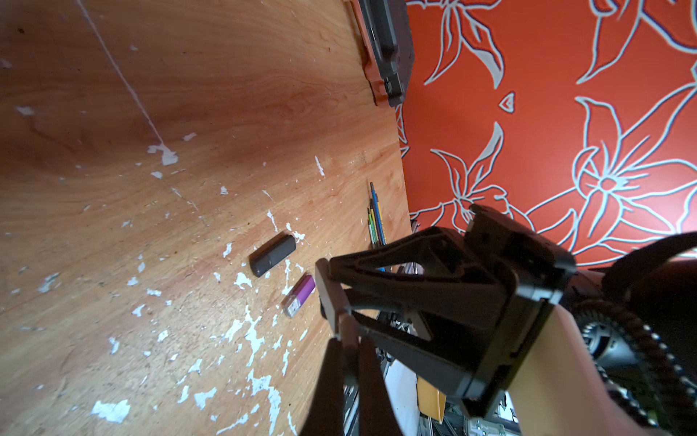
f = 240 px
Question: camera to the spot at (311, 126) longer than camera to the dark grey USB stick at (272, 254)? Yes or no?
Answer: yes

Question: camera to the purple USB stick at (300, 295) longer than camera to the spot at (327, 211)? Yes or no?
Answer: no

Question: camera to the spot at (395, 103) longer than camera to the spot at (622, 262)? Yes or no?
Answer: yes

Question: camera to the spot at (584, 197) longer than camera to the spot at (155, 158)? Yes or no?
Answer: yes

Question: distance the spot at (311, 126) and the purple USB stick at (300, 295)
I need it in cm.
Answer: 18.8

